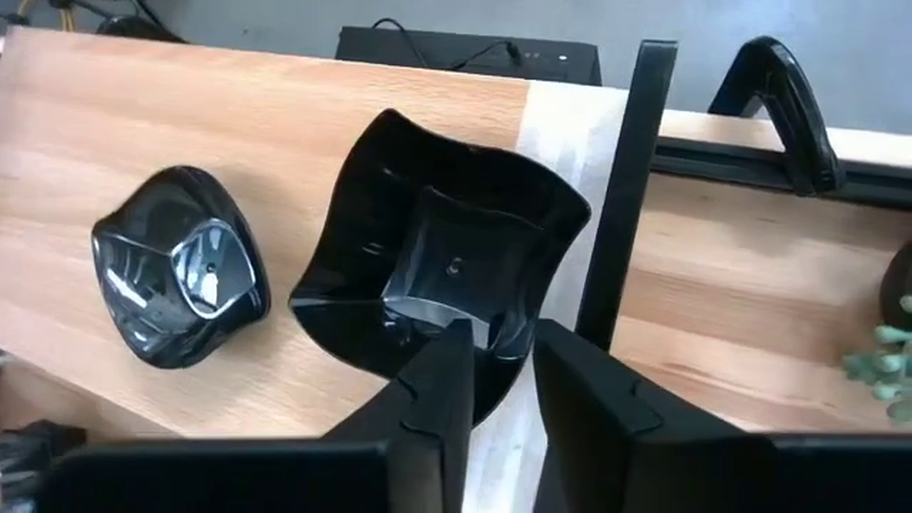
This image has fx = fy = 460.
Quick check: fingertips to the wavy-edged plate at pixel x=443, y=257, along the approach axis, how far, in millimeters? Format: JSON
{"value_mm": 63}

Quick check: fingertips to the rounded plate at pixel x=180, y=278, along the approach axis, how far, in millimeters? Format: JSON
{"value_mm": 85}

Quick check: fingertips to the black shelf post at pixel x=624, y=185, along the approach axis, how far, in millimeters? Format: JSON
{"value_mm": 43}

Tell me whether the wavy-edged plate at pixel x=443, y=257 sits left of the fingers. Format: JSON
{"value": true}

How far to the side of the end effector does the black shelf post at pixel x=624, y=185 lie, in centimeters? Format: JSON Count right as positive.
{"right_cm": 3.8}

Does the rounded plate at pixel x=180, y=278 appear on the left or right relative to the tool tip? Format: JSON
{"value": "left"}

